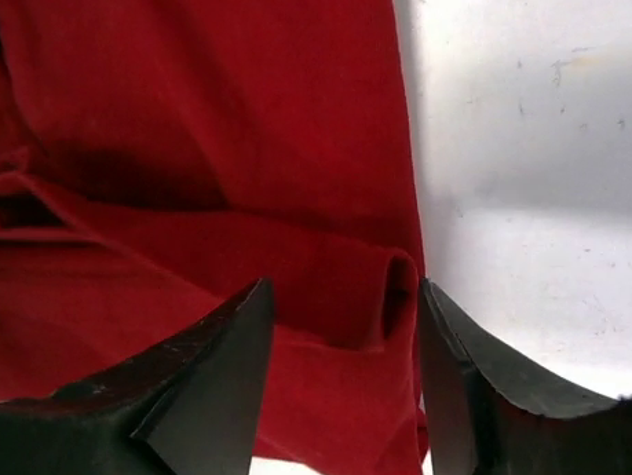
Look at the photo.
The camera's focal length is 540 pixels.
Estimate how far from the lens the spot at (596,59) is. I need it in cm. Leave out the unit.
13.8
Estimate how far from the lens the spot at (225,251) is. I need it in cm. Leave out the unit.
17.9
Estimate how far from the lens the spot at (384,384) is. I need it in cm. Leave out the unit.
17.1
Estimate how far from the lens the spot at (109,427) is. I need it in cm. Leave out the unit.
5.8
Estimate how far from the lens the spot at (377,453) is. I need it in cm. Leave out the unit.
18.7
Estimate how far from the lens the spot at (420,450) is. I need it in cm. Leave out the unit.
19.8
